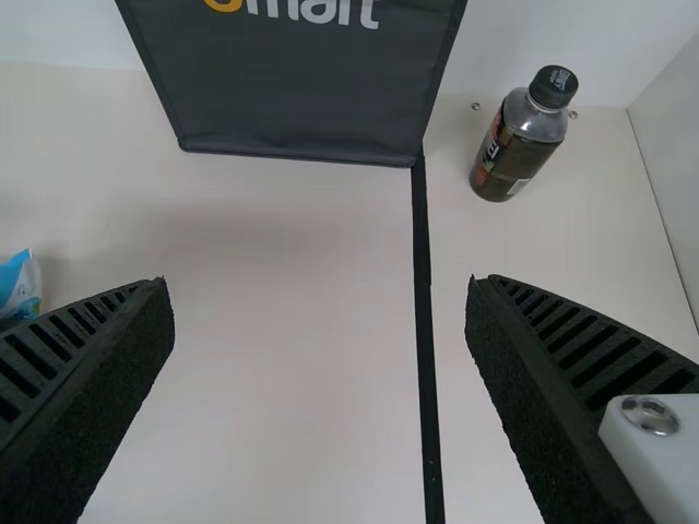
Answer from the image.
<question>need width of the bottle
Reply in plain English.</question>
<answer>Just about 6.9cm.</answer>
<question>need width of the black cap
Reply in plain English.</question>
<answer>Just about 4.0cm.</answer>
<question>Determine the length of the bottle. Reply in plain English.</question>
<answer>That's around 16.5cm.</answer>
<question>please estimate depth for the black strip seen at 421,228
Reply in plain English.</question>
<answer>About 50.5cm.</answer>
